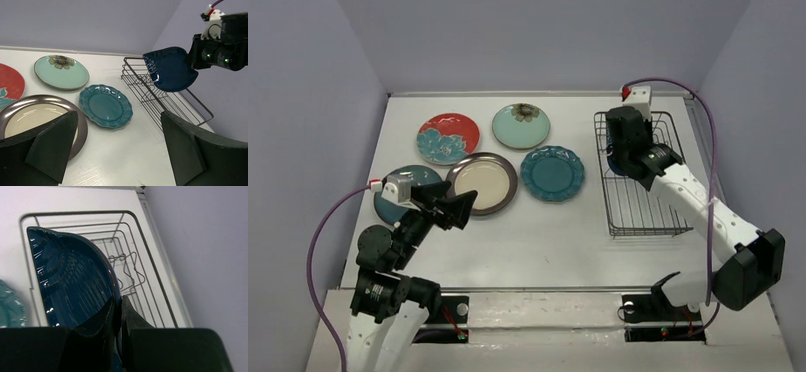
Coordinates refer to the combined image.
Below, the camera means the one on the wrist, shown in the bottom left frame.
- the dark-blue leaf-shaped plate at (x=69, y=279) observed depth: 7.5 inches.
- sensor-to-pixel (x=40, y=201) distance: 16.3 inches.
- pixel (x=41, y=234) distance to camera: 7.5 inches.
- pixel (x=37, y=210) camera distance: 15.9 inches.
- pixel (x=97, y=207) depth from viewpoint: 19.0 inches.
- lens-to-pixel (x=189, y=195) distance: 17.4 inches.
- pixel (x=66, y=229) distance to camera: 16.5 inches.
